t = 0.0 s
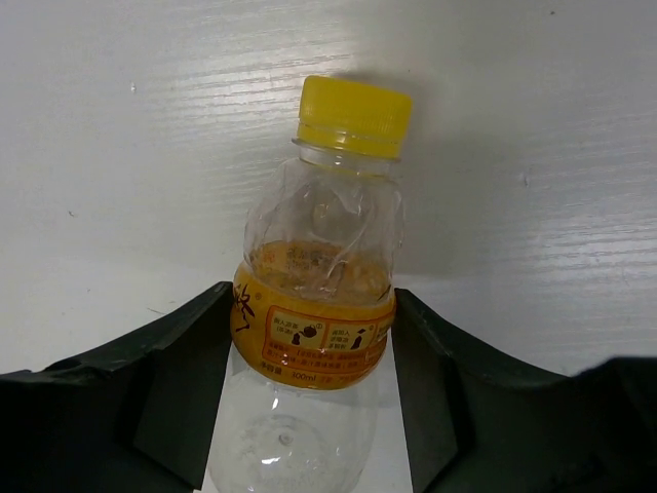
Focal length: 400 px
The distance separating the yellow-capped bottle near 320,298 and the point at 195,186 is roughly three inches.
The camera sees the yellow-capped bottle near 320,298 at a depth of five inches.
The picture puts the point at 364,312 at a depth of five inches.
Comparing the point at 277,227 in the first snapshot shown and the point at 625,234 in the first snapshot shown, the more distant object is the point at 625,234 in the first snapshot shown.
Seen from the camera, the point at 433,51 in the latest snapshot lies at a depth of five inches.
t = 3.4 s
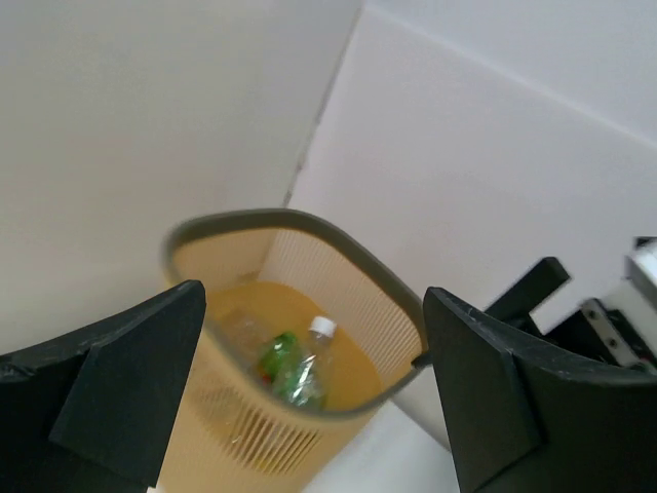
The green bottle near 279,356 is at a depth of twenty-one inches.
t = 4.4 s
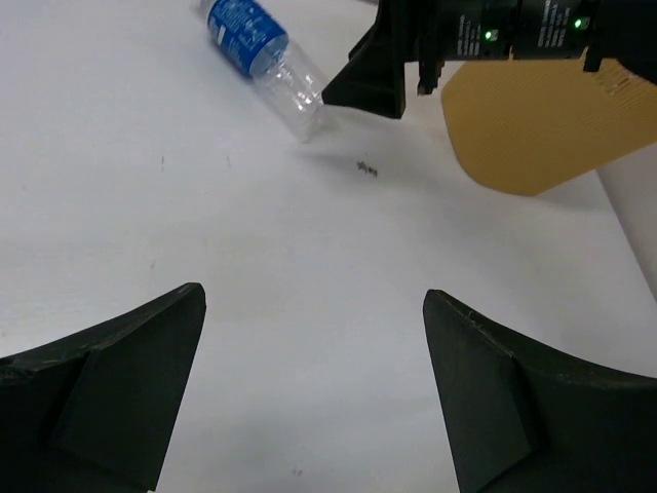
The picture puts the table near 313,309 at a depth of sixteen inches.
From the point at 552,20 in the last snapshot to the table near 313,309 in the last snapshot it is twelve inches.
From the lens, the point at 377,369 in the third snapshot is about sixteen inches away.
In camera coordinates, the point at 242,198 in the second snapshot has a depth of twenty-seven inches.
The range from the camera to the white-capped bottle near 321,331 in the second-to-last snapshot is twenty inches.
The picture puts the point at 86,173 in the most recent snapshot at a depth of fourteen inches.
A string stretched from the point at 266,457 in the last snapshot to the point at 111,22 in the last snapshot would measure eighteen inches.
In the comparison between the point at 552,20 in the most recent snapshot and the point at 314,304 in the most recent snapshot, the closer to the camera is the point at 552,20 in the most recent snapshot.
